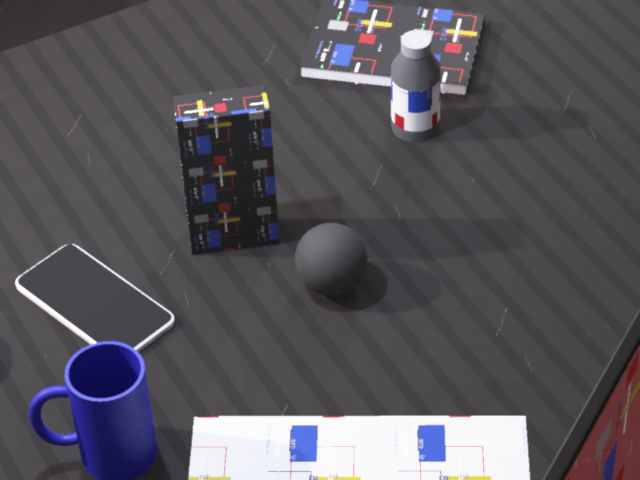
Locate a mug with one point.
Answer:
[105,423]

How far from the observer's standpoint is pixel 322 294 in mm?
1714

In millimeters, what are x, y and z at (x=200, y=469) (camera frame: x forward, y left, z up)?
(1582, 105, -201)

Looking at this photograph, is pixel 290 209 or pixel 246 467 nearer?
pixel 246 467

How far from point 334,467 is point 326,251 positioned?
21.5cm

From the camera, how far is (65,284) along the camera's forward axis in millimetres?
1740

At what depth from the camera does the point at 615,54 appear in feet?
6.479

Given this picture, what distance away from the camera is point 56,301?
1724 millimetres

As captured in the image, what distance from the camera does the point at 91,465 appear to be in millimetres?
1570

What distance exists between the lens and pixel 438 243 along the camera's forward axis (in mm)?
1774

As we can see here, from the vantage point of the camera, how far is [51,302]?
1.723 meters

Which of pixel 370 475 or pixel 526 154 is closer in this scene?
pixel 370 475

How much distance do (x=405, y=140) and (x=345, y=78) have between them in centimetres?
11.7

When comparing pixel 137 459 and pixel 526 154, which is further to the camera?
pixel 526 154

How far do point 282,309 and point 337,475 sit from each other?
0.208 m

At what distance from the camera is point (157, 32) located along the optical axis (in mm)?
2032

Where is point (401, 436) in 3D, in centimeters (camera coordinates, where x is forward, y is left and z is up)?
(160.1, -7.2, -17.5)

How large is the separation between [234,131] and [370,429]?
304mm

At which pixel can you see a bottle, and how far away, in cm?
(415, 89), 183.2 cm
